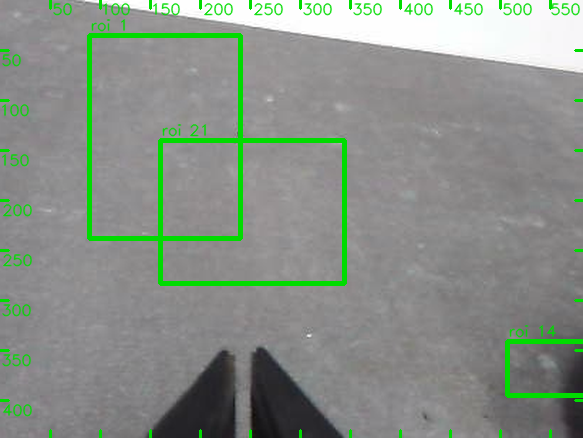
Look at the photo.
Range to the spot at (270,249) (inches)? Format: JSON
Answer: {"value_in": 14.4}
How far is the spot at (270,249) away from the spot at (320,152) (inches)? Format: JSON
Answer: {"value_in": 5.5}
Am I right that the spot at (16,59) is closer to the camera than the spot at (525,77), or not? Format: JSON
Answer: {"value": true}
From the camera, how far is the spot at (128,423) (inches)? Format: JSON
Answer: {"value_in": 9.8}
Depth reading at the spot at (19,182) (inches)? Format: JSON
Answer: {"value_in": 14.5}
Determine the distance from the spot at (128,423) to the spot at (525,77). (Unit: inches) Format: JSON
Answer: {"value_in": 24.6}
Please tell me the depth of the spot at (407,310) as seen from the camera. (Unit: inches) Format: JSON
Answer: {"value_in": 13.5}
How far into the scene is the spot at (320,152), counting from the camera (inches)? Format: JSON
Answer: {"value_in": 19.0}
